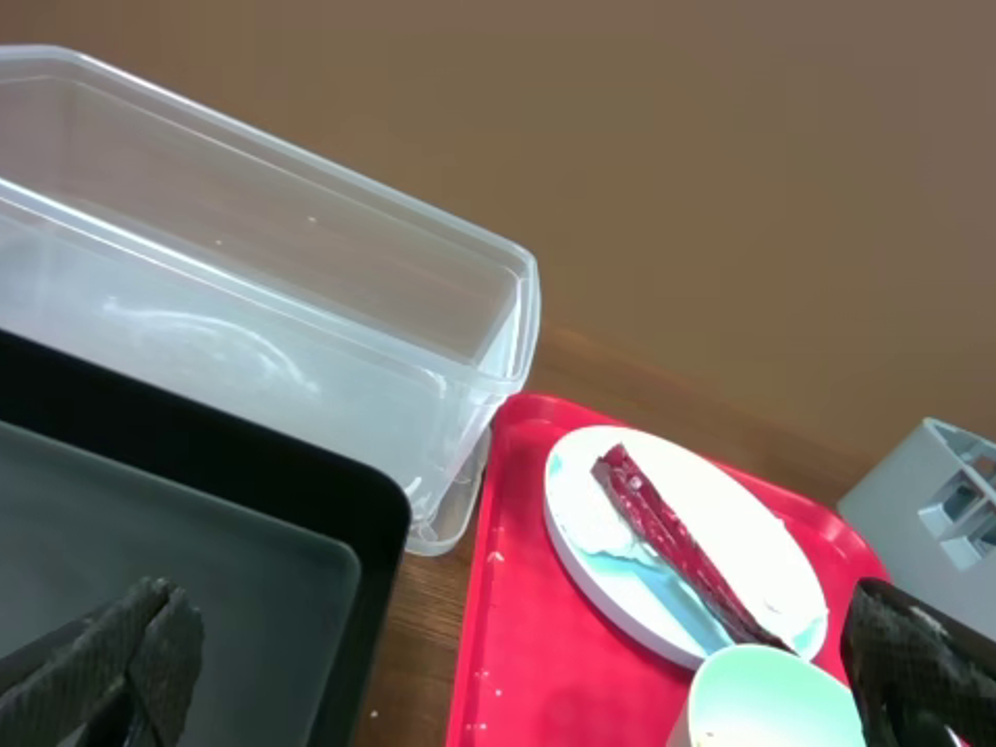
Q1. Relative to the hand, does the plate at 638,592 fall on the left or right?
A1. Right

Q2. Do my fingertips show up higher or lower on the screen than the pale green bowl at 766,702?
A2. Higher

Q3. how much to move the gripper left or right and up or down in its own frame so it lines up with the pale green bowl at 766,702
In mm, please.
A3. Right: 112mm; down: 196mm

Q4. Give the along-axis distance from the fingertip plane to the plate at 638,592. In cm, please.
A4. 19.3cm

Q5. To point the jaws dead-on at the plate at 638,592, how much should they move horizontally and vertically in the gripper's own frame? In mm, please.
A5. Right: 60mm; down: 181mm

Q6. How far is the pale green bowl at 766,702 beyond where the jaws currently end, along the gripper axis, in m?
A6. 0.138m

